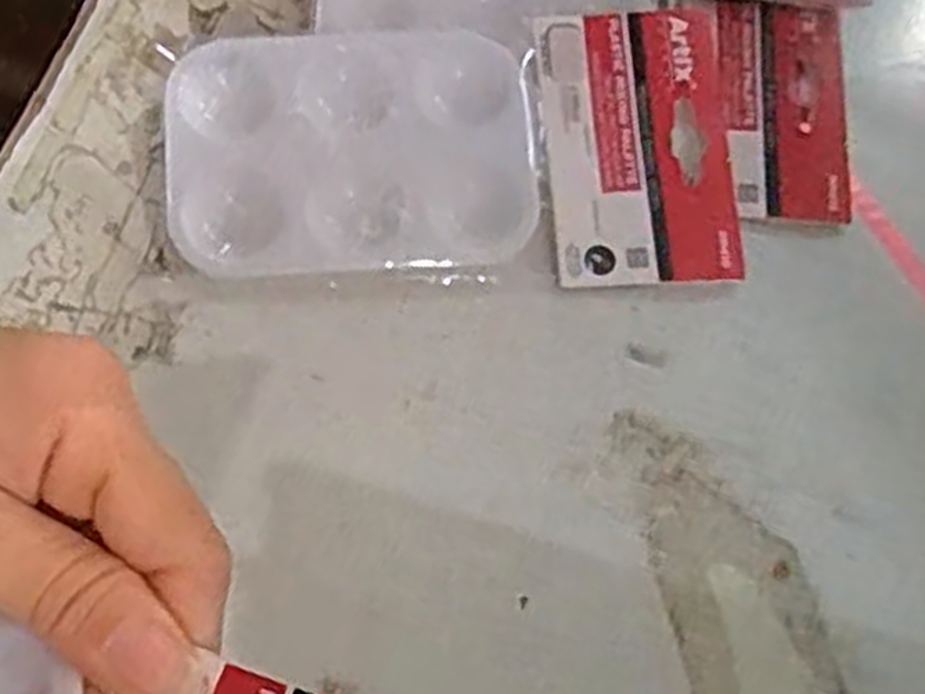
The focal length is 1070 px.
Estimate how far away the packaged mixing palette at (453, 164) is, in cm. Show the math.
Opposite edges: (165, 182), (726, 142)
Physical size ≈ 19.4 cm
Apparent size = sqrt((726 - 165)^2 + (182 - 142)^2) = 562 px
Depth = focal length * physical size / apparent size = 1070 * 19.4 / 562 = 36.9 cm
